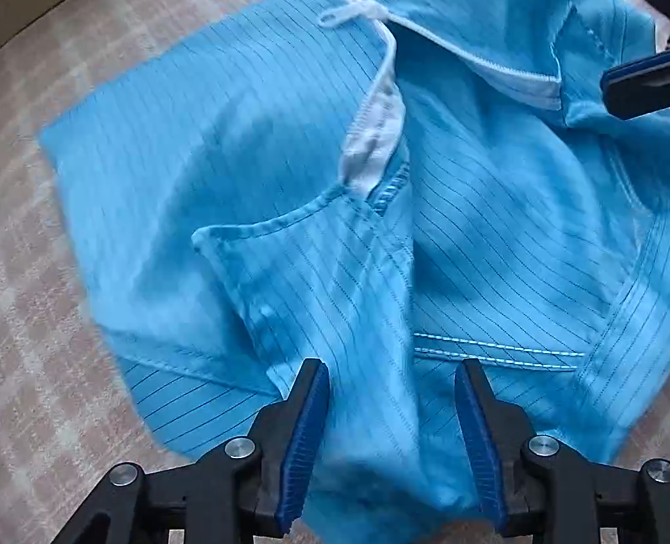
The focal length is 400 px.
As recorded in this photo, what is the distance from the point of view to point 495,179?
0.469 feet

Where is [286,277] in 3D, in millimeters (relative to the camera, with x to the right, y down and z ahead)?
(-15, 2, 121)

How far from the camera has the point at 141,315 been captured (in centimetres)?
11.6

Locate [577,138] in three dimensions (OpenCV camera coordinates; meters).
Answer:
(0.113, -0.064, 0.158)

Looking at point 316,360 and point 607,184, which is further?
point 607,184

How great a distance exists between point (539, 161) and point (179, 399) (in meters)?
0.164

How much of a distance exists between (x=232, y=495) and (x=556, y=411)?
11.8cm

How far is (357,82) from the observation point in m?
0.133

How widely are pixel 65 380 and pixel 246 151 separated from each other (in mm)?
121

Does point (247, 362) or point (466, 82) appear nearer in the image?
point (247, 362)

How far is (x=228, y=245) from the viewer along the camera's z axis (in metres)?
0.121

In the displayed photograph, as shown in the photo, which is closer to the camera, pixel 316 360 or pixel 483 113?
pixel 316 360

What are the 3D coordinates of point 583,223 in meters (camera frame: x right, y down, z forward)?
(0.100, -0.020, 0.140)

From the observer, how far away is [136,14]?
199mm

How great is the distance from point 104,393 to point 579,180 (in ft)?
0.709

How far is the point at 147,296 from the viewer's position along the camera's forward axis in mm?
118

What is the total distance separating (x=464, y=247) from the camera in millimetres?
137

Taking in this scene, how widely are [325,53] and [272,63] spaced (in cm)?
2.1

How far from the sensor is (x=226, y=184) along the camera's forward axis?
127mm

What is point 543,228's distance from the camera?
0.142 meters

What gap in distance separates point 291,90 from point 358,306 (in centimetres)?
7.8
